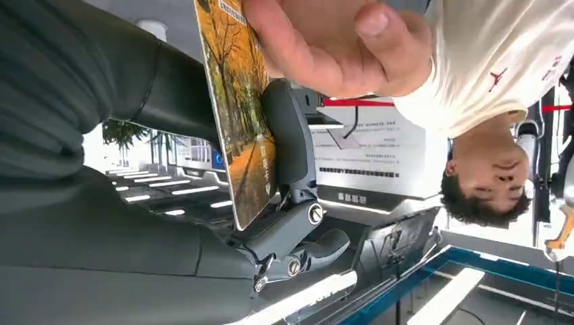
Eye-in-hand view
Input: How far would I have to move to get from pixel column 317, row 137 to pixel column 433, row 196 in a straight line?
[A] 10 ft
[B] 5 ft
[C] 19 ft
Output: B
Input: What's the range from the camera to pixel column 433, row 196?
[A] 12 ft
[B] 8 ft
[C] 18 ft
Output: A
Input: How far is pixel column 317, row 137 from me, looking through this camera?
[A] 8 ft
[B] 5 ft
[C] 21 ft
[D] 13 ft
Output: D
